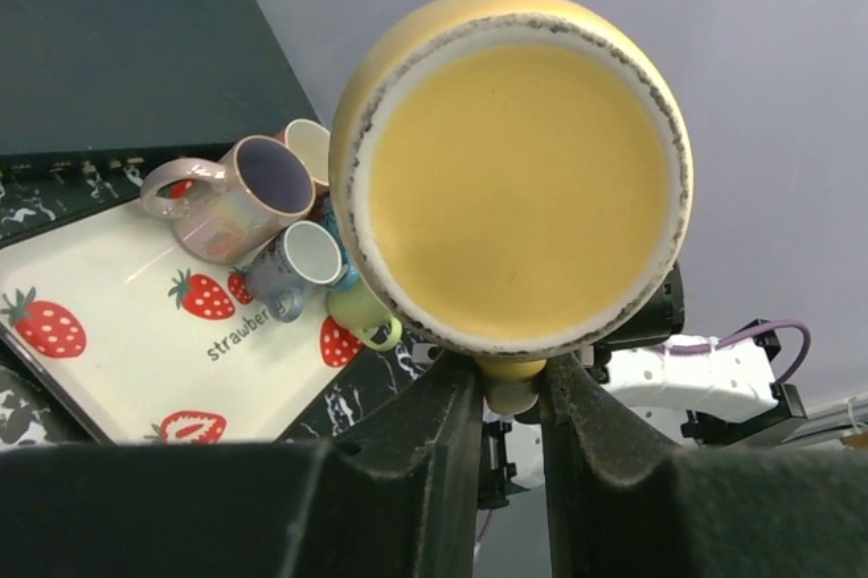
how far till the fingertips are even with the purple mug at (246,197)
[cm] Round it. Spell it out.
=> Twenty-nine centimetres.
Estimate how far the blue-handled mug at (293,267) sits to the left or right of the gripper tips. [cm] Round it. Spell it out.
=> Left twenty-one centimetres.
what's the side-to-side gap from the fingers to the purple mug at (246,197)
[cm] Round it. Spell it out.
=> Left twenty-four centimetres.
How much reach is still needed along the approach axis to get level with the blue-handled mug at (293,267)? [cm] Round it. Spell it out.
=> Twenty-six centimetres.
